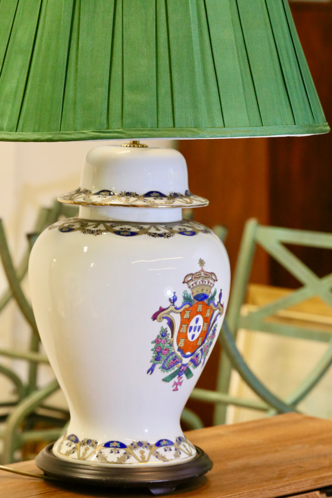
(1) Let me know the depth of the white porcelain vase. [inches] Leave out the unit.
Solution: 44.4
(2) Give me the range from the camera to the spot at pixel column 45, row 94. [inches] Leave out the unit.
Solution: 41.3
(3) camera to the porcelain lid distance pls
[inches] Leave out the unit.
Solution: 46.5
(4) Can you see whether the spot at pixel column 193, row 122 or the spot at pixel column 100, row 156 is farther from the camera?
Solution: spot at pixel column 100, row 156
(5) How far is the spot at pixel column 160, row 363 from me, looking through this camera, in inches? Leave out the unit.
Solution: 45.8
